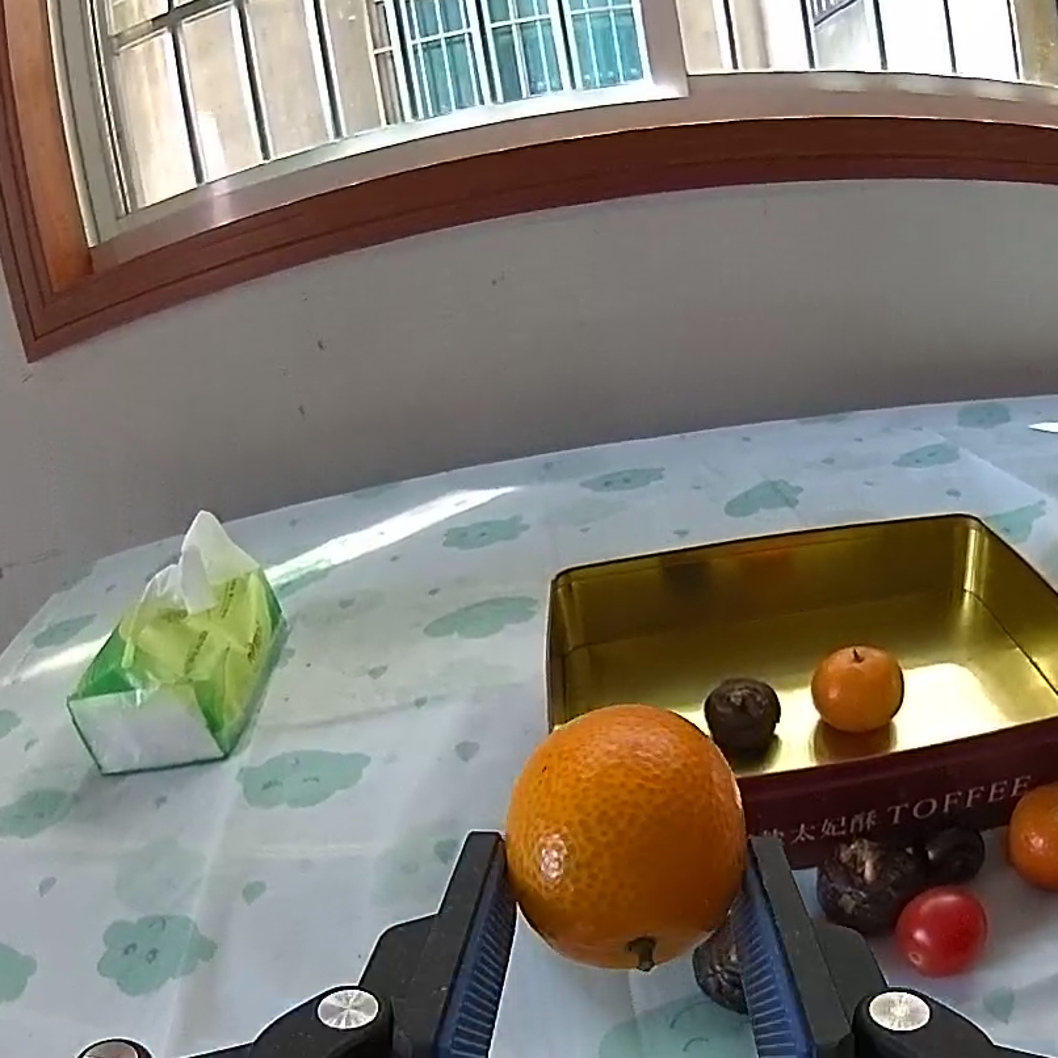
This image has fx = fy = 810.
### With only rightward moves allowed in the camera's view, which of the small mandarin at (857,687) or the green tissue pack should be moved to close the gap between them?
the green tissue pack

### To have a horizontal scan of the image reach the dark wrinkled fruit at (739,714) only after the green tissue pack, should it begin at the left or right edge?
left

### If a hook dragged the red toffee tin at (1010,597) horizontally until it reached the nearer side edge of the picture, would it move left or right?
right

